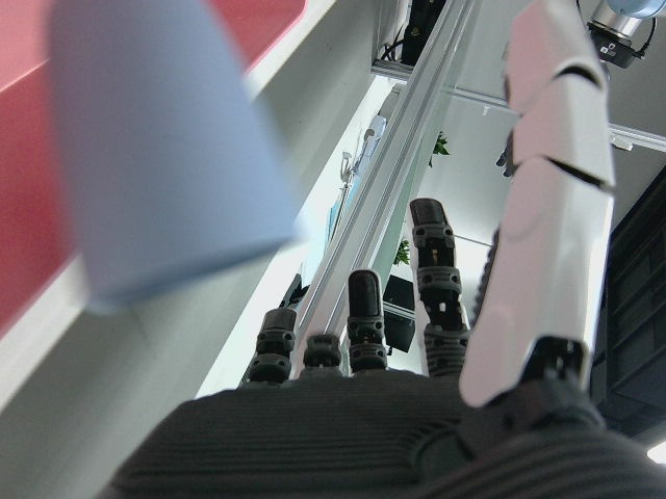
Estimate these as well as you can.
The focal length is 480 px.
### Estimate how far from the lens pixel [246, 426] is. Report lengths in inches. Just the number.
3.6

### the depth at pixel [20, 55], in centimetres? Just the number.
25.7

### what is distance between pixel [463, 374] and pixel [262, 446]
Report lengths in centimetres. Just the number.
4.0

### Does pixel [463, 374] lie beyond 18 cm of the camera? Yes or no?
no

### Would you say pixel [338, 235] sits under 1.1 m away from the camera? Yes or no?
yes

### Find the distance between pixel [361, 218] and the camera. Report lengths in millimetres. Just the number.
477

